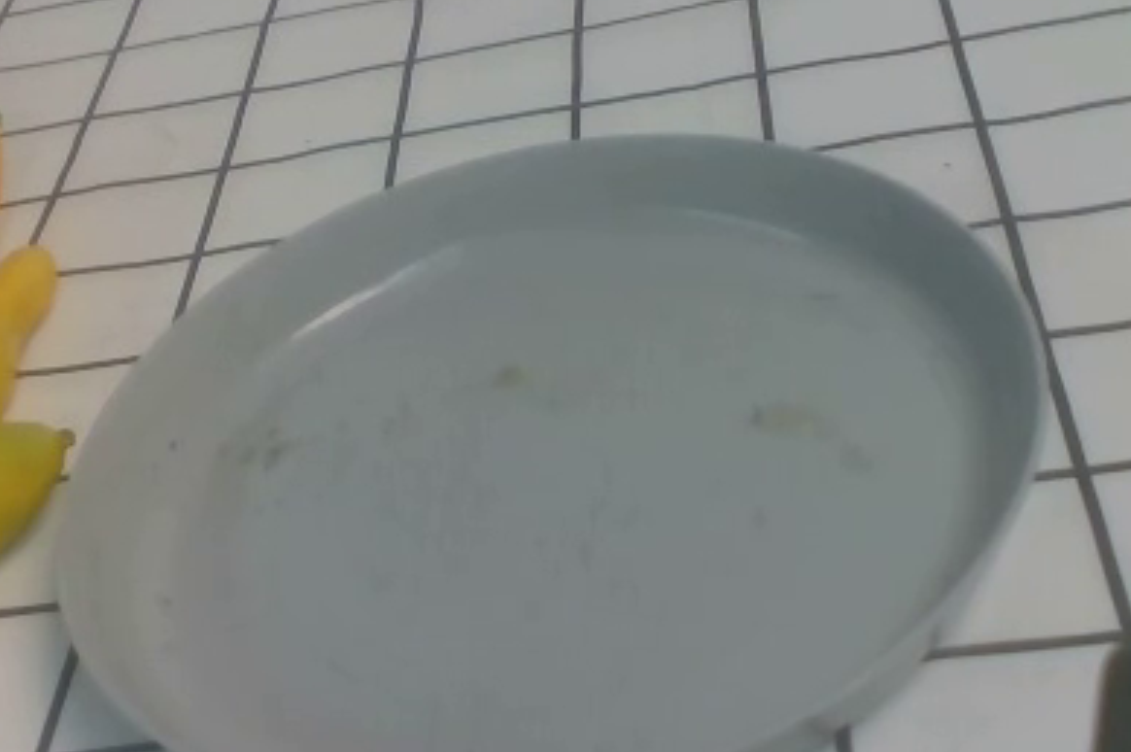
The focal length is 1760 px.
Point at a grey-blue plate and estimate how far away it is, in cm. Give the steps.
Position in the image: (584, 470)
Edges: (70, 634), (1038, 351)
Span in pixels = sqrt((1038 - 70)**2 + (634 - 351)**2) = 1009 px
Physical span ~ 19.1 cm
Distance = focal length * physical span / span in pixels = 1760 * 19.1 / 1009 = 33.3 cm
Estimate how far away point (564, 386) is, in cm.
38.1
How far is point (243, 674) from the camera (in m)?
0.338
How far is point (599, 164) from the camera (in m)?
0.420
